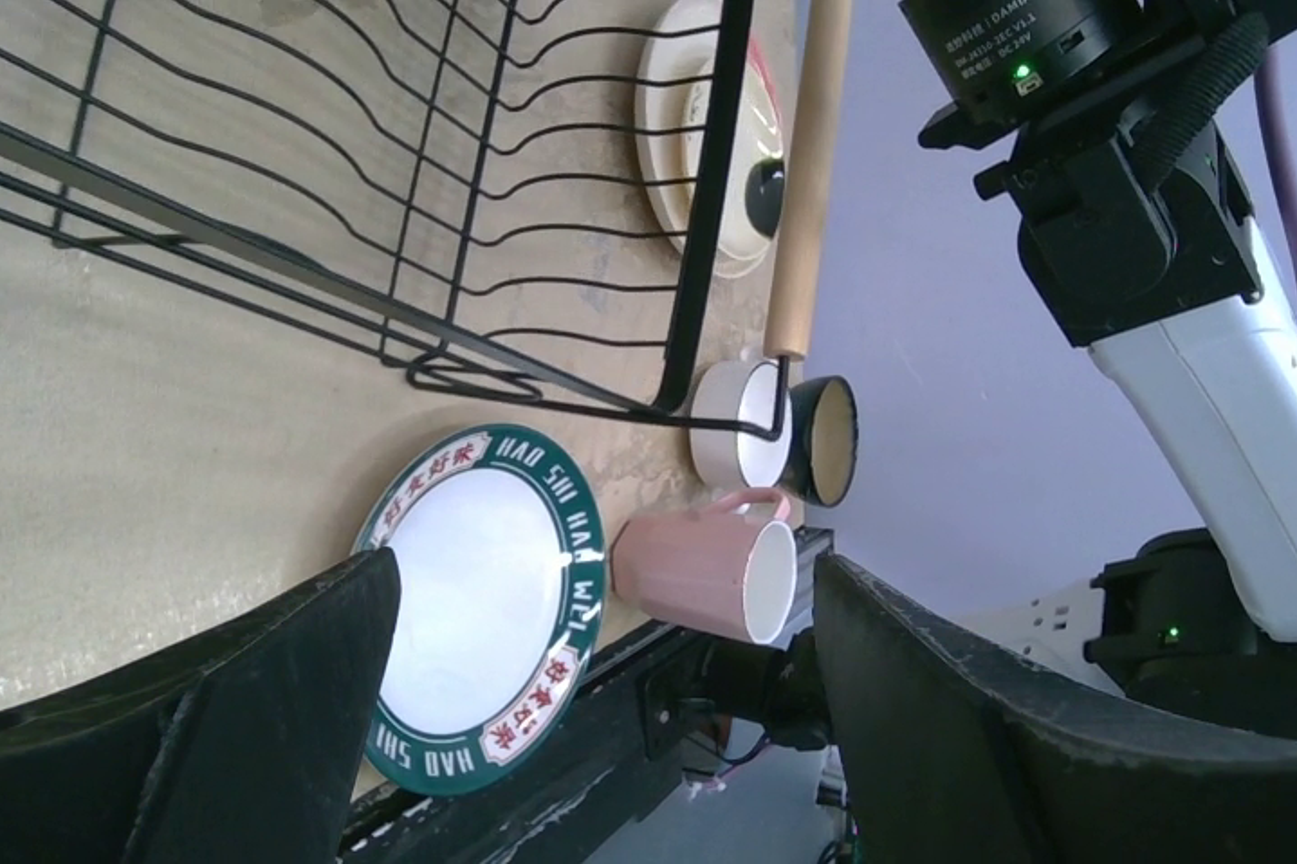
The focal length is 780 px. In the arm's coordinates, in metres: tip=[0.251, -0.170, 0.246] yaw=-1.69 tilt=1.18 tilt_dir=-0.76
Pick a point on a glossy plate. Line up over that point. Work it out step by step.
Glossy plate: at (486, 516)
Where the gripper would land: (84, 495)
Gap right in the picture ≈ 0.197 m
Gap up in the picture ≈ -0.025 m
Picture right, in the arm's axes = (cos(yaw), sin(yaw)) = (cos(-1.69), sin(-1.69)) = (-0.119, -0.993)
Picture up, in the arm's axes = (-sin(yaw), cos(yaw)) = (0.993, -0.119)
Move = gap right × picture right + gap up × picture up = 0.197 × (-0.119, -0.993) + (-0.025) × (0.993, -0.119) = (-0.048, -0.193) m
Target = tip + move = (0.251, -0.170) + (-0.048, -0.193) = (0.203, -0.363) m
Distance to move = √((-0.048)² + (-0.193)²) = 0.199 m
Lined up before moving (within 0.02 m)? 0.199 ≥ 0.02, so no
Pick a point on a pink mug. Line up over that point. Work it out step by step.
Pink mug: at (702, 565)
Where the gripper would land: (84, 495)
Gap right in the picture ≈ 0.320 m
Gap up in the picture ≈ -0.062 m
Picture right, in the arm's axes = (cos(yaw), sin(yaw)) = (cos(-1.69), sin(-1.69)) = (-0.119, -0.993)
Picture up, in the arm's axes = (-sin(yaw), cos(yaw)) = (0.993, -0.119)
Move = gap right × picture right + gap up × picture up = 0.320 × (-0.119, -0.993) + (-0.062) × (0.993, -0.119) = (-0.100, -0.310) m
Target = tip + move = (0.251, -0.170) + (-0.100, -0.310) = (0.151, -0.480) m
Distance to move = √((-0.100)² + (-0.310)²) = 0.326 m
Lined up before moving (within 0.02 m)? 0.326 ≥ 0.02, so no
